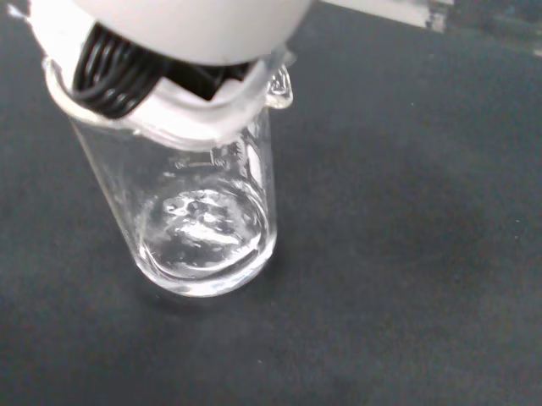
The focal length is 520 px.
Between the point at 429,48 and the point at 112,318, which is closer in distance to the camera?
the point at 112,318

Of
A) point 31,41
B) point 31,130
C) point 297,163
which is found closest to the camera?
point 297,163

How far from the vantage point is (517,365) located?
0.19 meters

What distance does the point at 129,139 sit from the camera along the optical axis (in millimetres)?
144

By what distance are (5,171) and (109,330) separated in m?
0.11

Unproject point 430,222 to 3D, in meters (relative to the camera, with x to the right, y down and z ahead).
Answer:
(0.071, 0.009, 0.234)

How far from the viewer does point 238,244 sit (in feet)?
0.67

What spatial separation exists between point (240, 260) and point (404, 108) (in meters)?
0.14

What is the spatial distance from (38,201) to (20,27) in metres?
0.16

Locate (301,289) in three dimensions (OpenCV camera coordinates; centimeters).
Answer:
(1.1, 3.5, 21.3)

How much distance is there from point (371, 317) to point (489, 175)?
100 mm

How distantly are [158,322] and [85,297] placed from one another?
0.03 metres

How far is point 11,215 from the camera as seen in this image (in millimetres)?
243

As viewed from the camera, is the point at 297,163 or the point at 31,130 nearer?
the point at 297,163

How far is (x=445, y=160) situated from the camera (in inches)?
10.19

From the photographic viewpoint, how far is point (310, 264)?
221 mm

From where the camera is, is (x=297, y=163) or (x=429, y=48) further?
(x=429, y=48)

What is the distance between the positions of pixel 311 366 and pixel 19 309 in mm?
119

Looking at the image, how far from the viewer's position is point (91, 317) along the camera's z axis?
208 mm

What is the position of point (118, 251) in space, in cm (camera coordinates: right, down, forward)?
(-6.8, 2.1, 22.8)

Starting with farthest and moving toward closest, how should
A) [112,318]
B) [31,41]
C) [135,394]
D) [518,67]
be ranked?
[31,41]
[518,67]
[112,318]
[135,394]

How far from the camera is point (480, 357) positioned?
19.2 centimetres

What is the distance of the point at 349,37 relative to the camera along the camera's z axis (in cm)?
33.1
